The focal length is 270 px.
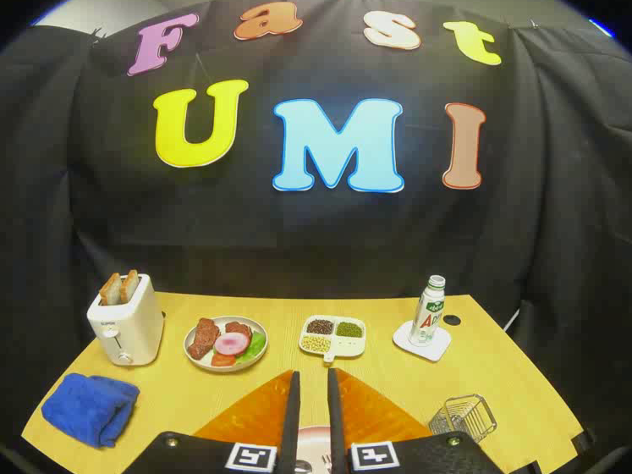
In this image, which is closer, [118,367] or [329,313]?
[118,367]

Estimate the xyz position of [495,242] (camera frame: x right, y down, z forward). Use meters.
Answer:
(0.641, 0.010, 0.824)

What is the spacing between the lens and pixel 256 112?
0.670m

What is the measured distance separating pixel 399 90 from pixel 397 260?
61.1 centimetres

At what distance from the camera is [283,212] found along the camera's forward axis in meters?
0.764

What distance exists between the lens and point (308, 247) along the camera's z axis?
801 mm

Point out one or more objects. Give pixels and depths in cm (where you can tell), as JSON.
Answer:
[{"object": "white toaster", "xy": [126, 320], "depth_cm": 40.2}, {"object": "blue cloth", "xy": [92, 407]}, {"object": "wooden table", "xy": [175, 396], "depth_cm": 37.7}, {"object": "wire cutlery holder", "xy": [463, 417]}, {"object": "orange placemat", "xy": [378, 413]}, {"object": "pink plate", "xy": [317, 460]}]

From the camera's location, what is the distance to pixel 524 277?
85.4cm

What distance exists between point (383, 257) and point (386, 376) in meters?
0.428

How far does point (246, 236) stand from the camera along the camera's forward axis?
2.540 ft

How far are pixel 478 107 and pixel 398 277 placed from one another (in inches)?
28.56

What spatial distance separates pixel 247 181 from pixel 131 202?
38.8 centimetres

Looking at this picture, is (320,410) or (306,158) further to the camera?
(306,158)

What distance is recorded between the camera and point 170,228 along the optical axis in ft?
2.441

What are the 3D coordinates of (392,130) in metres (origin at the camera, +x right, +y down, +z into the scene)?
(0.219, -0.356, 0.711)

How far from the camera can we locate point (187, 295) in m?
0.792

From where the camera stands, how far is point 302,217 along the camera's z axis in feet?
2.535

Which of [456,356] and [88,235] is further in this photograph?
[88,235]
